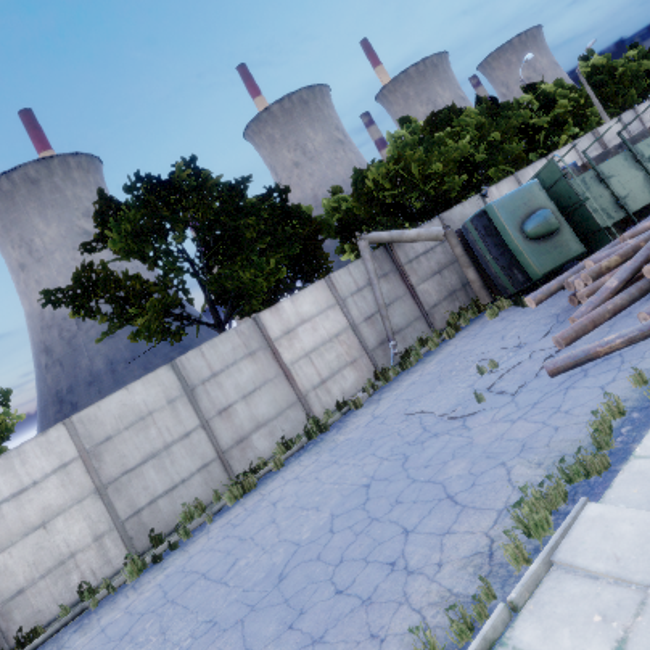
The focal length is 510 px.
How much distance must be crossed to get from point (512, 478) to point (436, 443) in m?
2.52

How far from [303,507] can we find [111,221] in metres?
10.7

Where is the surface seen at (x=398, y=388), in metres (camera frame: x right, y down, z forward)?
(2.04, 1.70, 15.19)

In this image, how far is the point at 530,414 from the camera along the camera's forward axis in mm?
9502

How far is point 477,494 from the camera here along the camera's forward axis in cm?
801

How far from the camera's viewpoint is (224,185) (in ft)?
58.6

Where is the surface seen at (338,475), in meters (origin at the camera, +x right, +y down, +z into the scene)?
(0.25, 3.06, 11.40)

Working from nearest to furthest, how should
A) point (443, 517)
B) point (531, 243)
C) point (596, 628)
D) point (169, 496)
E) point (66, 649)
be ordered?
point (596, 628) < point (443, 517) < point (66, 649) < point (169, 496) < point (531, 243)

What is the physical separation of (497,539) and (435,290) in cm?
1311

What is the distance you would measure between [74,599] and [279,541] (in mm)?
5725

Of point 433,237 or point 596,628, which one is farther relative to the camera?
point 433,237

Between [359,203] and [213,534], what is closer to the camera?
[213,534]

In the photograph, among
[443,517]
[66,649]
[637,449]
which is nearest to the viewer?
[637,449]

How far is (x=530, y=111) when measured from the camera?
30.1 m

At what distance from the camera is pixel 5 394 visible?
1464cm

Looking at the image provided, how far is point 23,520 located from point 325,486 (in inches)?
271

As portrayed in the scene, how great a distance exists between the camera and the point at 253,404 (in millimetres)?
15132

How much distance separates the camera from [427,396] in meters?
13.0

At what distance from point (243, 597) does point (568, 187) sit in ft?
47.4

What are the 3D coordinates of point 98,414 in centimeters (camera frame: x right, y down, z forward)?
(-567, 215, 1297)

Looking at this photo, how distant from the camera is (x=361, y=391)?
16.0 m

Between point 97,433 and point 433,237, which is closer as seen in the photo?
point 97,433

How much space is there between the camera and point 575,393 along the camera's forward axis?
9.36 meters
